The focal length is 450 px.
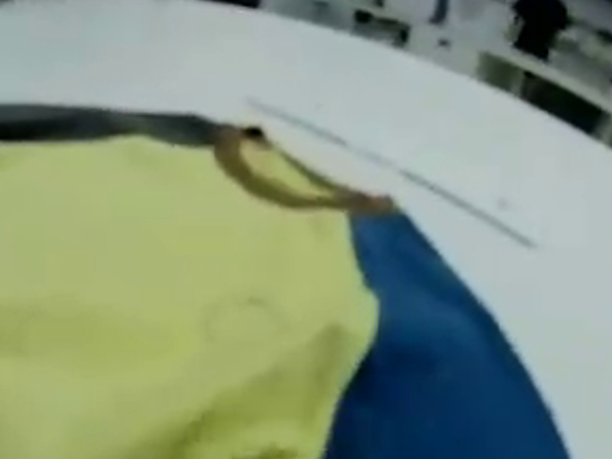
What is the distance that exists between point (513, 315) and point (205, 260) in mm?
167

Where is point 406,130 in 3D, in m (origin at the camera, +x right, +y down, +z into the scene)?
(0.104, -0.104, 0.447)

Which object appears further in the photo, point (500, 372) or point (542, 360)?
point (542, 360)

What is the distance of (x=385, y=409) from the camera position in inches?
6.06

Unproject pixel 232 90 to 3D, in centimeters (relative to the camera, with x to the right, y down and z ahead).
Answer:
(-7.7, -15.0, 45.6)

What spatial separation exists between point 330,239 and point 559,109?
2994 mm

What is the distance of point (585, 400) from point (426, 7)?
7.797ft

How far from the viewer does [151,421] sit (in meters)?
0.123

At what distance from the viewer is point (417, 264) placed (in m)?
0.235

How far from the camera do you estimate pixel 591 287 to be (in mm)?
270

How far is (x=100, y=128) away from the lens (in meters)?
0.316

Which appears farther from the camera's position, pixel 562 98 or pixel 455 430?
pixel 562 98

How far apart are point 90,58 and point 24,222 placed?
0.409 m

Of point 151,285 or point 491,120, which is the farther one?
point 491,120

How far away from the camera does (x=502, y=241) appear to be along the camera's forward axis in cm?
29.4

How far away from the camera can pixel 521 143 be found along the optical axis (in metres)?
0.534

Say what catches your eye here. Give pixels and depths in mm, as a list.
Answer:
- table (394, 173): 348 mm
- collar (277, 173): 294 mm
- blue sleeve (468, 438): 148 mm

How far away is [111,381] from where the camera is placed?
5.57 inches
